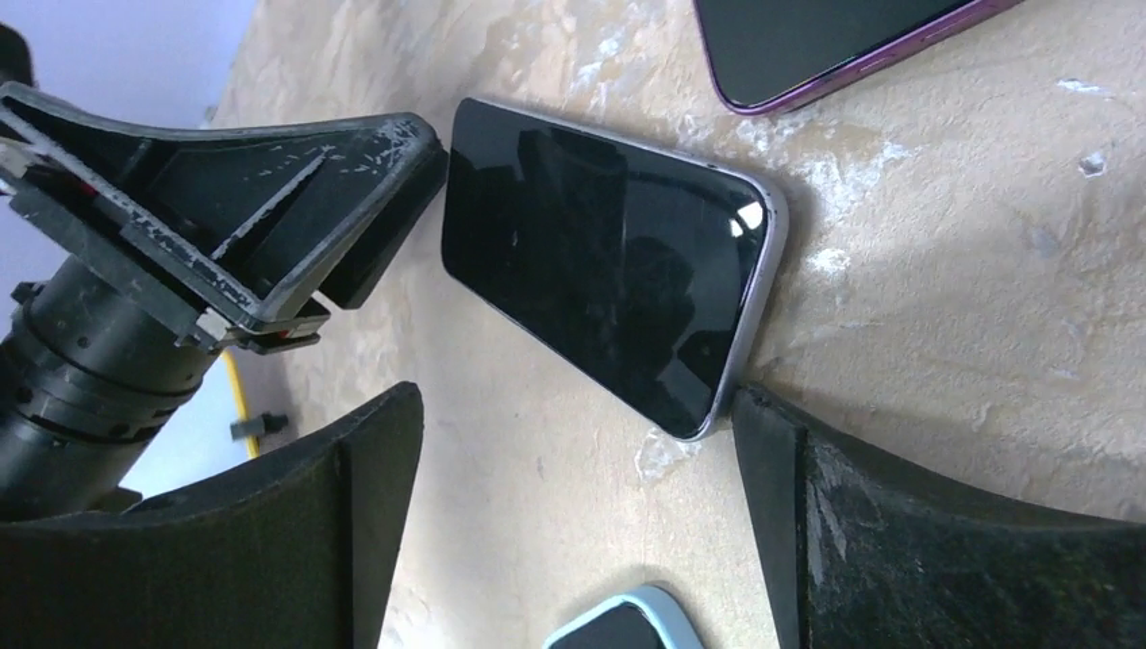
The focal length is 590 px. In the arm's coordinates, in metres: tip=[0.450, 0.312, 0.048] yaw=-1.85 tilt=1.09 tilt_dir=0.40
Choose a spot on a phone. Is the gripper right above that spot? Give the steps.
Phone: pixel (614, 239)
Going straight down, the gripper lands at: (635, 382)
Offset right in the image ~ -0.008 m
Offset up in the image ~ 0.038 m
Image right, in the arm's axes = (cos(yaw), sin(yaw)) = (cos(-1.85), sin(-1.85)) = (-0.276, -0.961)
Image up, in the arm's axes = (-sin(yaw), cos(yaw)) = (0.961, -0.276)
Move = offset right * image right + offset up * image up = -0.008 * (-0.276, -0.961) + 0.038 * (0.961, -0.276) = (0.039, -0.003) m
New position = tip + move = (0.450, 0.312) + (0.039, -0.003) = (0.489, 0.309) m
Distance to move = sqrt(0.039**2 + (-0.003)**2) = 0.039 m
Lined up (within 0.02 m)? 0.039 >= 0.02, so no
